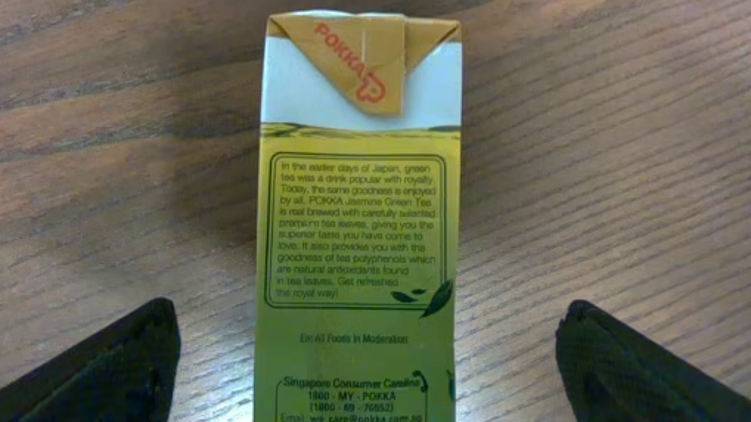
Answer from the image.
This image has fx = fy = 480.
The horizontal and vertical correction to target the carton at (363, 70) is 0.001 m to the right and 0.047 m up.
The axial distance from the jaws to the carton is 0.017 m.
